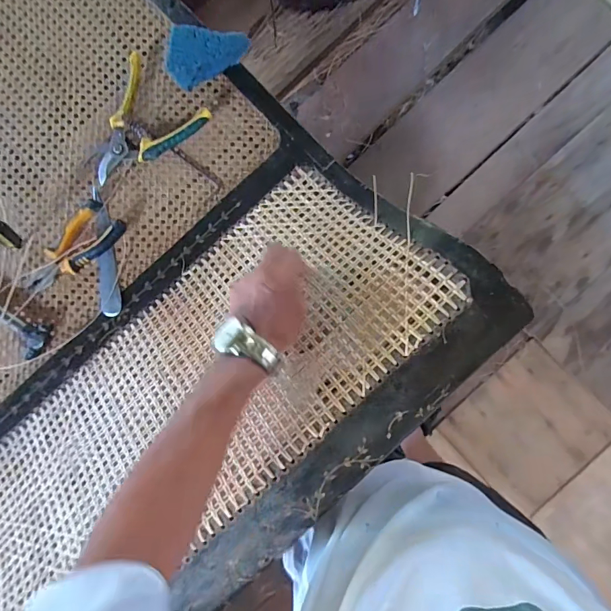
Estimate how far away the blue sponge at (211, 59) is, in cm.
53.5
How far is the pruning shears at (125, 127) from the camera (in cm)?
54.7
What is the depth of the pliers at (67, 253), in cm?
54.5
